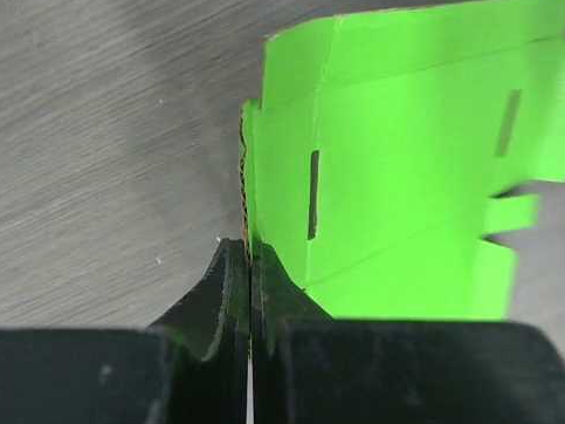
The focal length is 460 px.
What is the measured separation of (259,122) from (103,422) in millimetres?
113

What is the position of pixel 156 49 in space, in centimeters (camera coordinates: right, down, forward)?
(-6.0, -7.7, 21.2)

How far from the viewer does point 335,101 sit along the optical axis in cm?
15.8

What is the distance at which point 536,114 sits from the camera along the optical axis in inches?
9.25

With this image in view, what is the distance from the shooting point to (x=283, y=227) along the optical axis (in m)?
0.158

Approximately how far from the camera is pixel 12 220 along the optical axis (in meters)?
0.231

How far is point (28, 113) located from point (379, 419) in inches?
9.16

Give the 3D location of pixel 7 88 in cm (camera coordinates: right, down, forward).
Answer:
(-13.1, -5.9, 20.9)

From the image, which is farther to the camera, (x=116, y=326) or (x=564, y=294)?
(x=564, y=294)

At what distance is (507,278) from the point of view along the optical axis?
0.270 metres

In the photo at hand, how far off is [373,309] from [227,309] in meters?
0.143

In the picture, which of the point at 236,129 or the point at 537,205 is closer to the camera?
the point at 236,129

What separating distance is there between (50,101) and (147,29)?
5.9cm

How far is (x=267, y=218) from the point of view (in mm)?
149

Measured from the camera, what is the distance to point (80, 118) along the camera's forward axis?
0.716ft

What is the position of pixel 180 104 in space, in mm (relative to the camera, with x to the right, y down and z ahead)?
(-50, -53, 222)

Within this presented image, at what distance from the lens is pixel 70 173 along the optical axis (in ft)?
0.743

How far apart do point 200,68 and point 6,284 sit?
0.514 feet

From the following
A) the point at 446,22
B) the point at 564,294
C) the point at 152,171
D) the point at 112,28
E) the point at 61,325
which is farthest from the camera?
the point at 564,294

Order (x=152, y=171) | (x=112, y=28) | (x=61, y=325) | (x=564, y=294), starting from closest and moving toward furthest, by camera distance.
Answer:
1. (x=112, y=28)
2. (x=152, y=171)
3. (x=61, y=325)
4. (x=564, y=294)

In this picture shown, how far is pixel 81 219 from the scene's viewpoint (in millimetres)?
235

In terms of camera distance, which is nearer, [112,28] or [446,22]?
[446,22]

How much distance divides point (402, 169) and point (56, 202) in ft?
0.561
